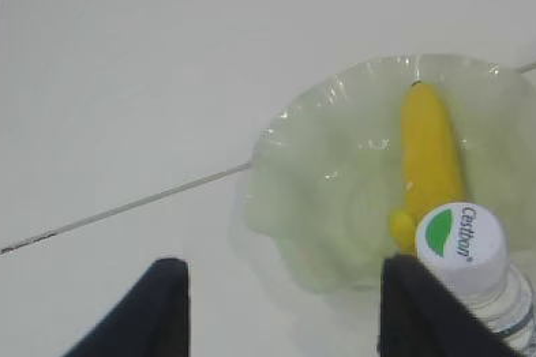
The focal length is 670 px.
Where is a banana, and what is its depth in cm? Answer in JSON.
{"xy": [431, 166], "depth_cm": 46.0}
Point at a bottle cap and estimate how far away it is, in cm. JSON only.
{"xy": [458, 237], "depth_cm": 24.9}
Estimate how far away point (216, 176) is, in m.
0.58
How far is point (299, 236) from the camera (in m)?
0.47
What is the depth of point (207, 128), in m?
0.63
